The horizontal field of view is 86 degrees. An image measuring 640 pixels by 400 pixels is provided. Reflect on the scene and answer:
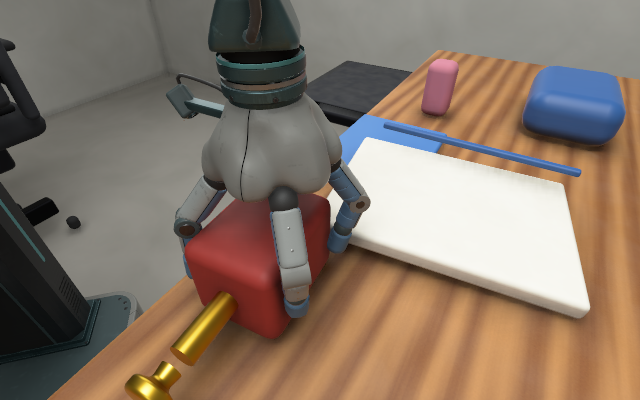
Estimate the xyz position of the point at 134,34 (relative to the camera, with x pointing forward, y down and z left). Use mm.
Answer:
(2675, -1287, 1442)

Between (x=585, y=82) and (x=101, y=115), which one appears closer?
(x=585, y=82)

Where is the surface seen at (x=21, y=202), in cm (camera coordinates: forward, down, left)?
(163.0, 1.2, 141.4)

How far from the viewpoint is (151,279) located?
1280mm

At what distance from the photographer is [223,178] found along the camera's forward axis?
242 millimetres

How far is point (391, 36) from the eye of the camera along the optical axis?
190.5cm

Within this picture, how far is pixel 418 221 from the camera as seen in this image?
39.1cm

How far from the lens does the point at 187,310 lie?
336 millimetres

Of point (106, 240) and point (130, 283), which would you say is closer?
point (130, 283)

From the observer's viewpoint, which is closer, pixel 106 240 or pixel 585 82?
pixel 585 82

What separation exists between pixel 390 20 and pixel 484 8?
1.532 feet

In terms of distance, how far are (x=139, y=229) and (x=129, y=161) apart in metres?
0.61

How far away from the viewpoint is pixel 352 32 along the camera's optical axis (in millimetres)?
2004

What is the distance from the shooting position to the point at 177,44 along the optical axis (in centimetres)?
279.5

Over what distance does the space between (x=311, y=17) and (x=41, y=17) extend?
5.542 ft

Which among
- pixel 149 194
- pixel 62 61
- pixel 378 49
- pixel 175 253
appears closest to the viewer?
pixel 175 253

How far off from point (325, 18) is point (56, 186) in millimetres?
1720

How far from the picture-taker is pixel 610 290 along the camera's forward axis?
355mm

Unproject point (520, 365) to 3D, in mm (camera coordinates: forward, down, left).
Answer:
(295, 142, -172)

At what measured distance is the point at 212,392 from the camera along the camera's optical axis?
0.28 meters

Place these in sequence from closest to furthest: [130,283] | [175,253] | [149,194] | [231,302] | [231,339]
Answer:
[231,302]
[231,339]
[130,283]
[175,253]
[149,194]

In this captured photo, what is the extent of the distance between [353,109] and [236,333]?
0.82 metres

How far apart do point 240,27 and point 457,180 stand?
354 mm
